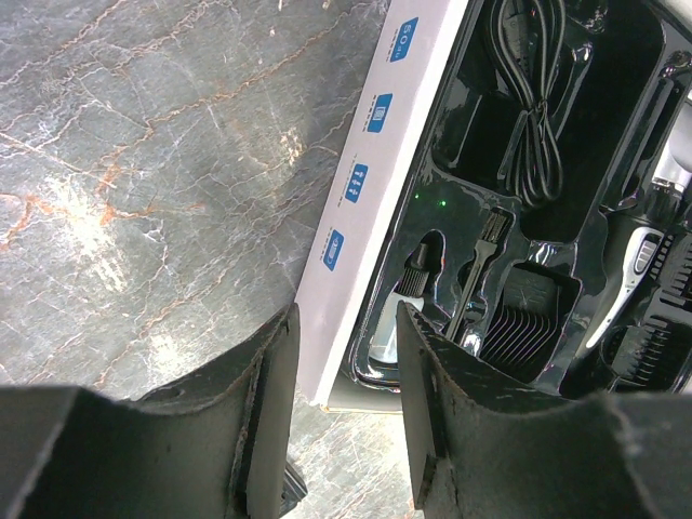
What's the straight distance from point (280,98) over to point (196,152), in inches?
1.7 inches
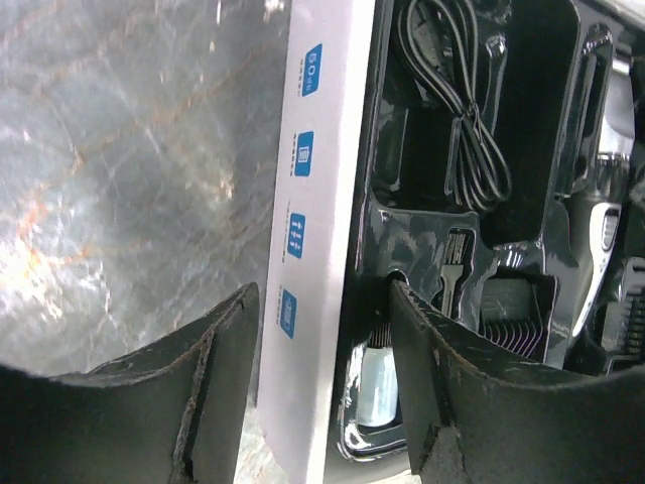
What's the straight distance from point (147,222) over to point (462,366), in inches?
4.9 inches
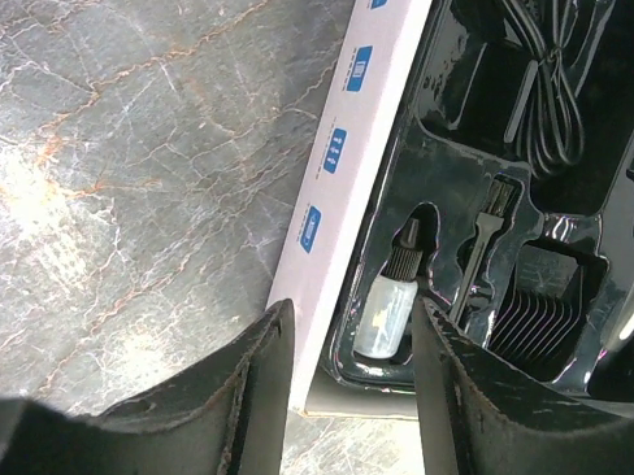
What's the straight distance from point (430,452) over to point (425,42), in inches?
4.6 inches
